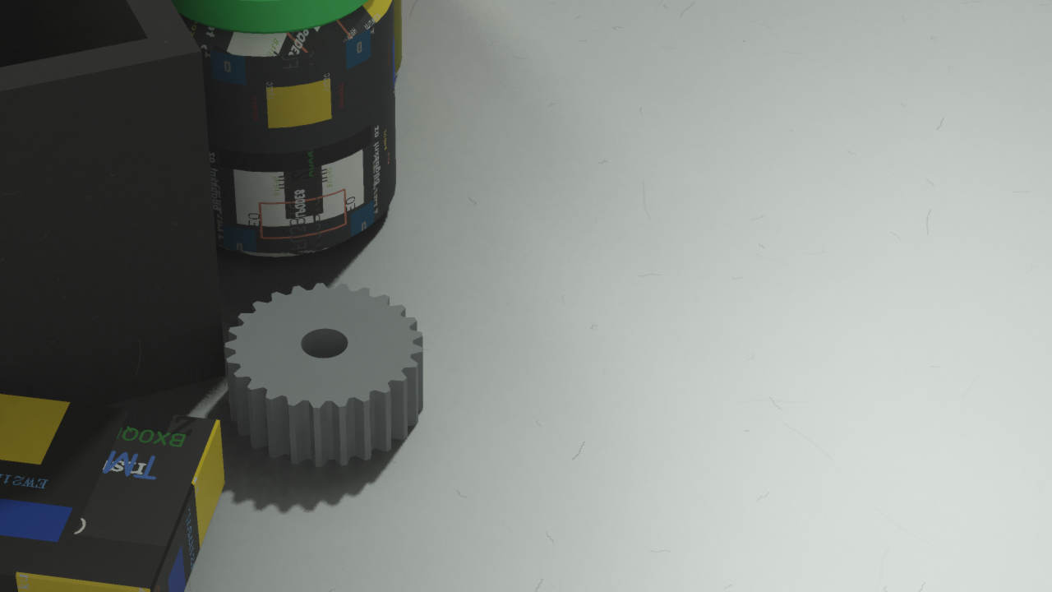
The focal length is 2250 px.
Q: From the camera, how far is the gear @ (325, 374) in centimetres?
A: That's 67.6cm.
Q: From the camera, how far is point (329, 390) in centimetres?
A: That's 67.1cm.
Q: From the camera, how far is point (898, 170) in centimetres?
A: That's 81.1cm.
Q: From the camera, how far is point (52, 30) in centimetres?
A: That's 79.2cm.
